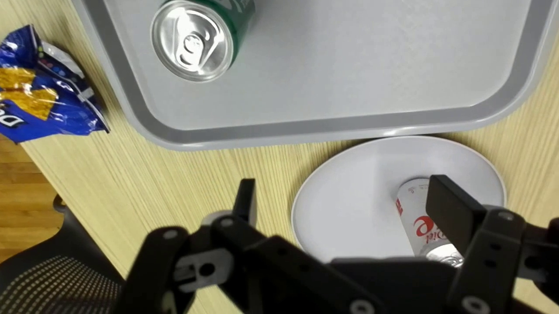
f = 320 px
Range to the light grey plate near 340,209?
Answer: Roughly 0.427 metres.
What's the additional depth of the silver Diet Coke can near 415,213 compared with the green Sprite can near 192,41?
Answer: Roughly 0.141 metres.
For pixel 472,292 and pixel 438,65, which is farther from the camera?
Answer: Pixel 438,65.
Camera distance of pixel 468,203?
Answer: Roughly 0.126 metres.
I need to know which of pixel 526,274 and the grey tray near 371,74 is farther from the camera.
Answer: The grey tray near 371,74.
